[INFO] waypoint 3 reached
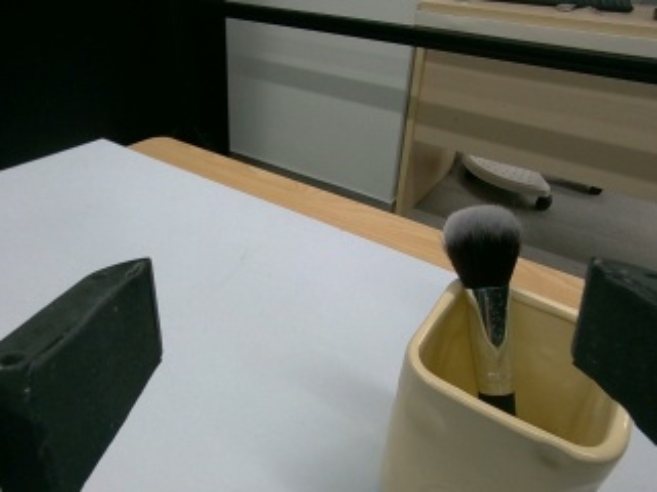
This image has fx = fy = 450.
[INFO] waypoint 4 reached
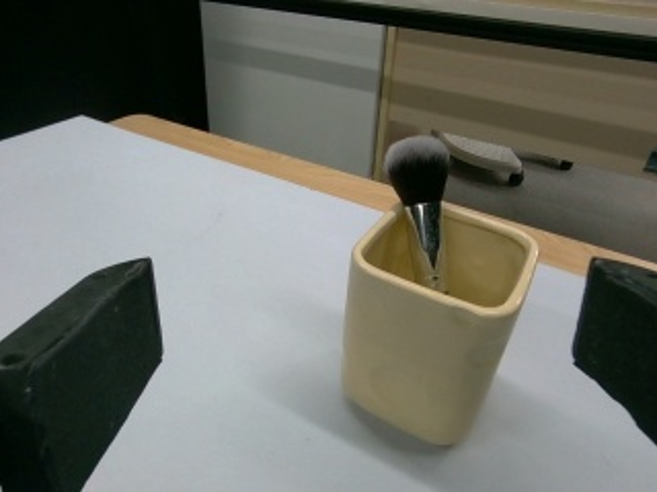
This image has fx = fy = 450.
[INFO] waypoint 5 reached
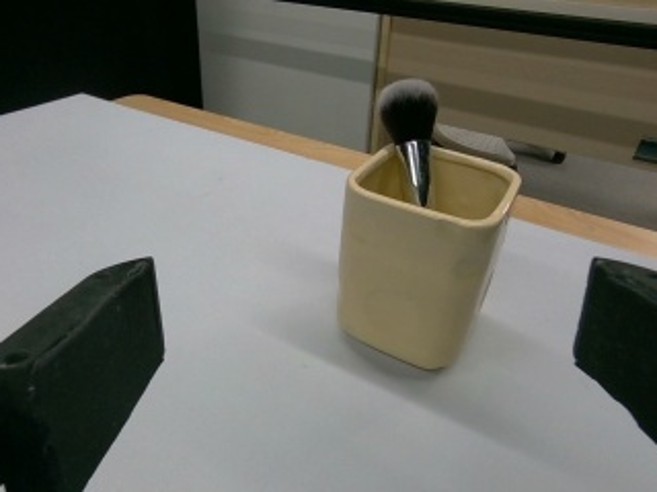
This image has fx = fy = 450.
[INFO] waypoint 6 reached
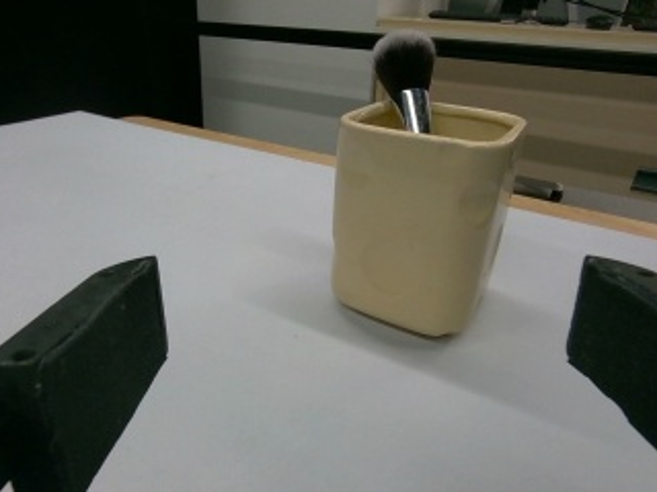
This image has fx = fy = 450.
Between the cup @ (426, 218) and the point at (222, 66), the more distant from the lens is the point at (222, 66).
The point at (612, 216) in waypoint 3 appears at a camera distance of 1.8 m.
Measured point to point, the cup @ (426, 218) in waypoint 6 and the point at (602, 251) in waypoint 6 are 0.2 m apart.
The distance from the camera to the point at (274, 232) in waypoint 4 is 0.4 m.
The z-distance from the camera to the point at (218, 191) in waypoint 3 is 0.5 m.
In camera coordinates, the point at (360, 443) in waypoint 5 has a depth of 0.2 m.
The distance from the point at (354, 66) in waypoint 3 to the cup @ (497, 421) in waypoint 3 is 1.5 m.
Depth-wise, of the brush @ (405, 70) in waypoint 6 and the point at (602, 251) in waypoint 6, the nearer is the brush @ (405, 70) in waypoint 6.
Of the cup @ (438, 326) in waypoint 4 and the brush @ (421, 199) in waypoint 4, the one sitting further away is the brush.
